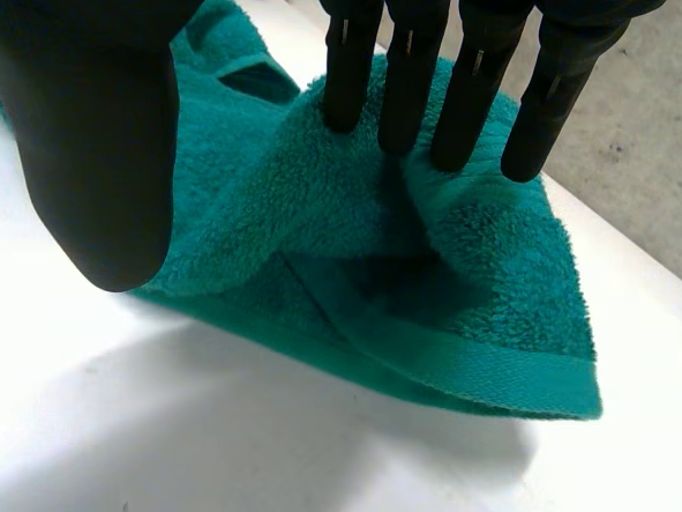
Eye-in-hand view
Along the viewing direction, how far away is the spot at pixel column 662, row 357, in mm? Roughly is fine. Leave out the unit.
Answer:
344
What's the camera depth reading for the spot at pixel column 352, row 506, in mm? Roughly is fine. Leave out the unit.
Answer:
146
Checking: how far is the spot at pixel column 352, row 506 from the spot at pixel column 480, row 475, in mm? Roughly is fine. Leave out the unit.
Answer:
62
nearer the camera? the spot at pixel column 133, row 401 or the spot at pixel column 480, row 475
Answer:
spot at pixel column 133, row 401
Estimate the camera's range to the spot at pixel column 107, row 477. Answer in mm. Roughly is fine. Leave out the unit.
Answer:
123
How far does the spot at pixel column 0, row 422 lie from the point of view of this shot, in mm? Roughly is fine. Leave out the unit.
Answer:
123
